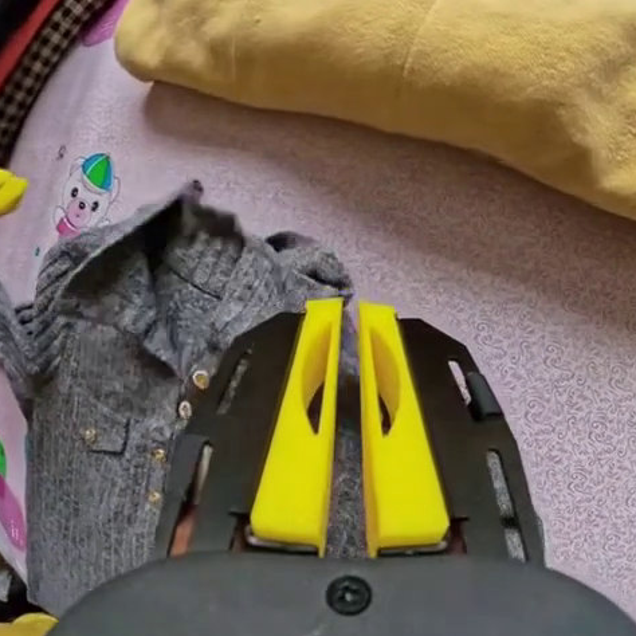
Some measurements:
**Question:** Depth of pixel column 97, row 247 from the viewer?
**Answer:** Somewhere near 13.2 inches.

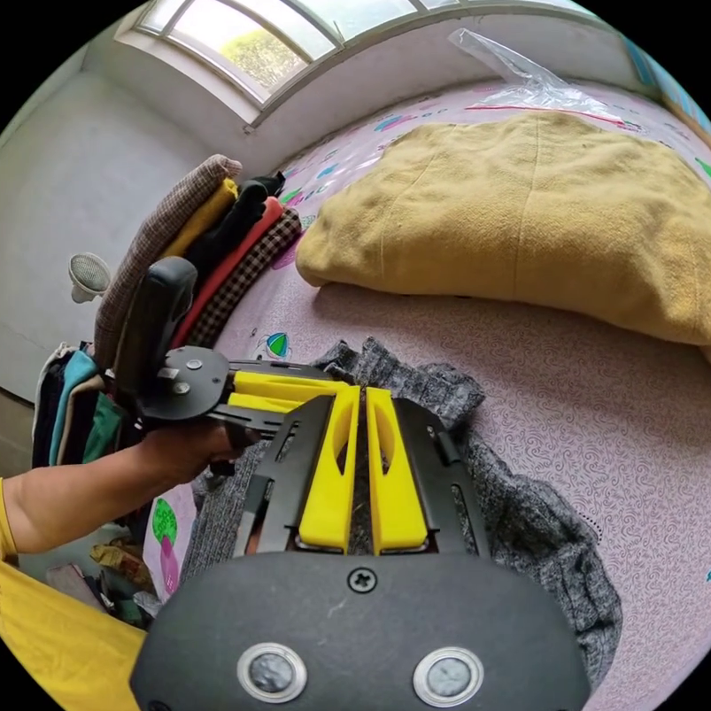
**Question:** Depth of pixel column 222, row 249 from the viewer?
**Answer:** Somewhere near 19.7 inches.

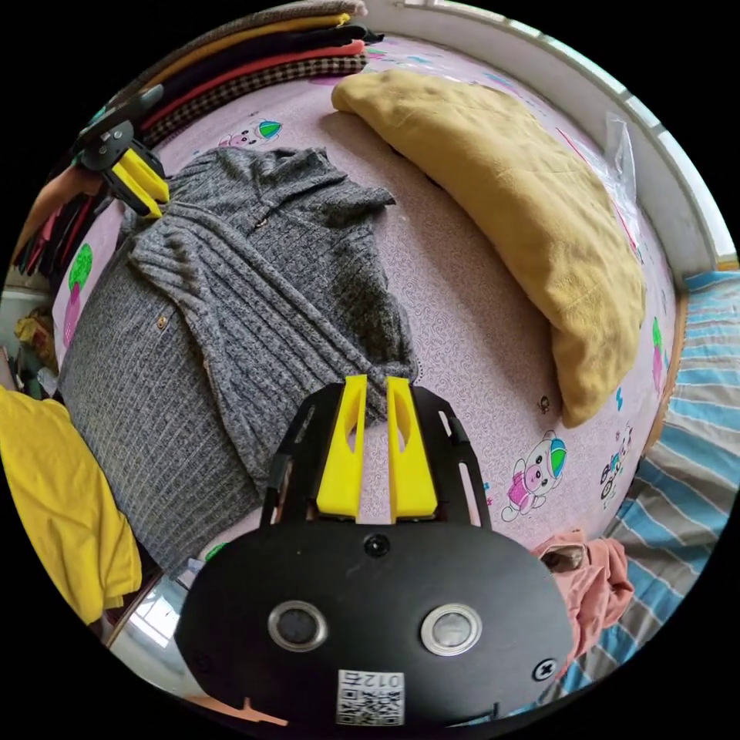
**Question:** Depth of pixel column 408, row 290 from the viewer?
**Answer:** Somewhere near 8.6 inches.

